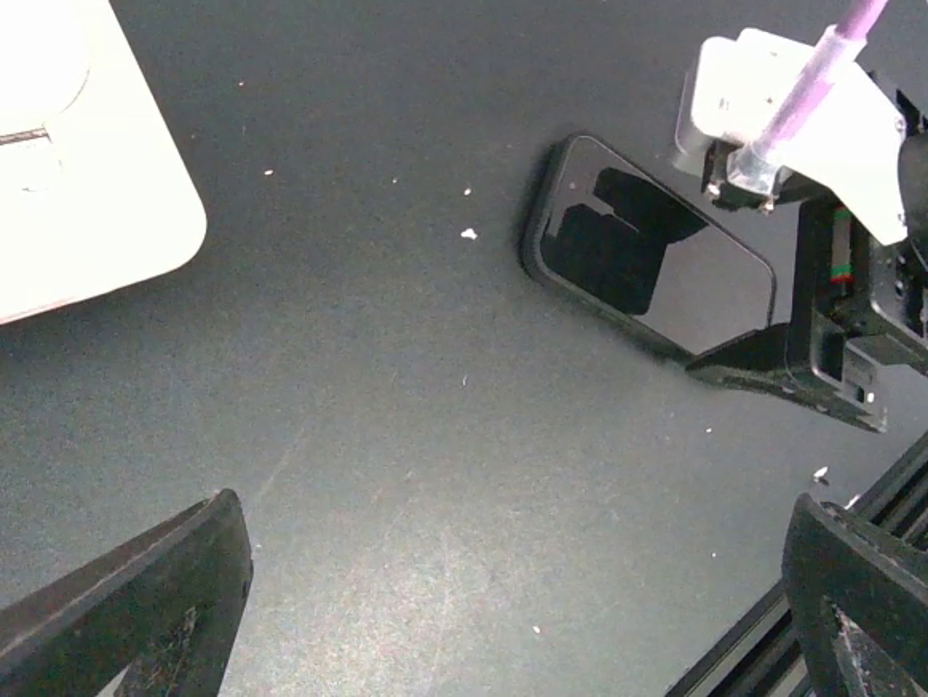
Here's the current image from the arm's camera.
> How far to the left or right of where the gripper is pointing is the phone at pixel x=612, y=240?
Right: 1.7 in.
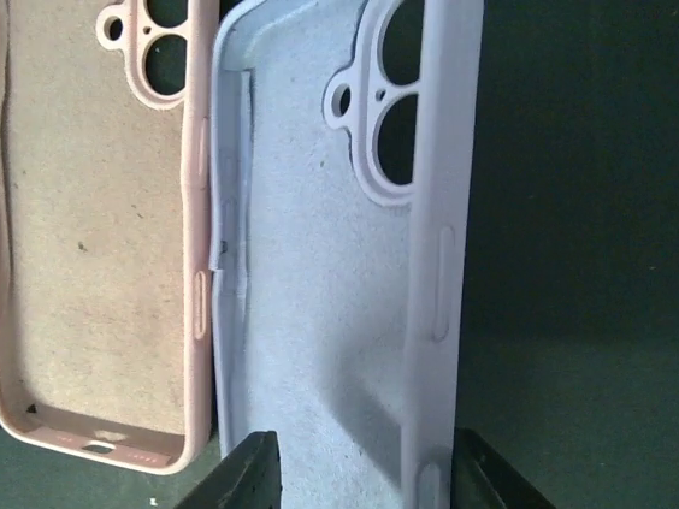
> How far to the left or right of where the gripper is pointing is the salmon-pink phone case at pixel x=89, y=161?
Left: 3.1 in.
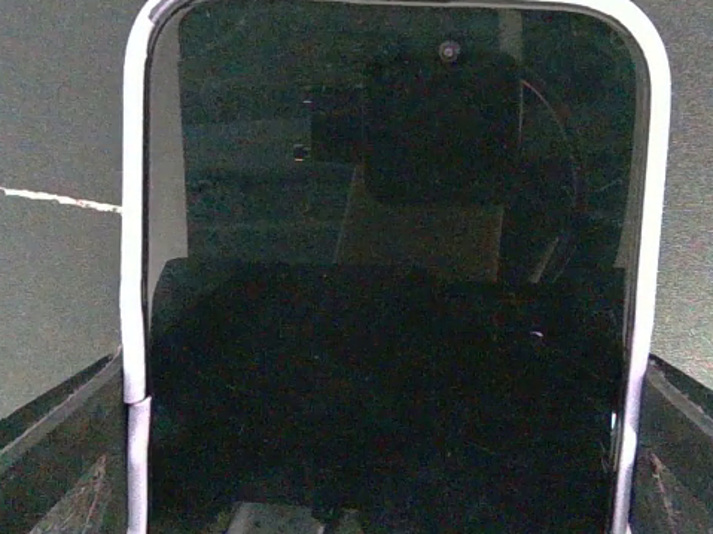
> How far to the left or right of where the gripper is pointing is the white-rimmed phone at pixel x=395, y=173?
Right: 0.1 in.
